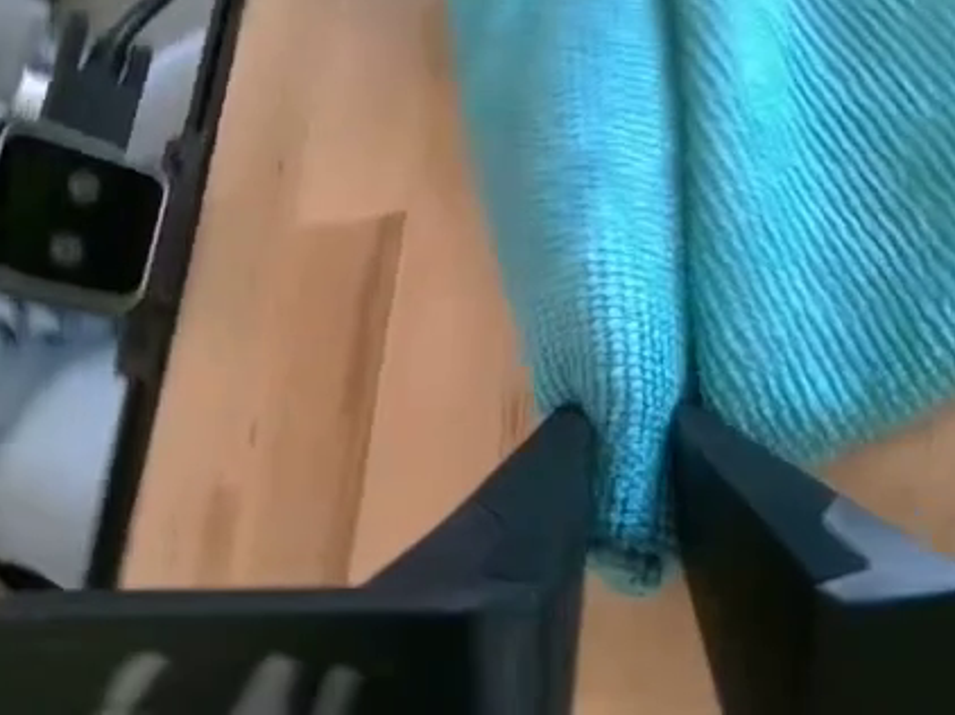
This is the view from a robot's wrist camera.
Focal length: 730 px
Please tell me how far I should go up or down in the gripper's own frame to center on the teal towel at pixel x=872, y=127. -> In the gripper's own frame, the vertical correction needed to align with the teal towel at pixel x=872, y=127 is 44 millimeters up.
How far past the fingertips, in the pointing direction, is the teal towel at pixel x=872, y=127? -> The forward offset of the teal towel at pixel x=872, y=127 from the gripper's fingertips along the gripper's pointing direction is 12 millimeters.
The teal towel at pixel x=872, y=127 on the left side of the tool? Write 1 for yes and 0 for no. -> 0
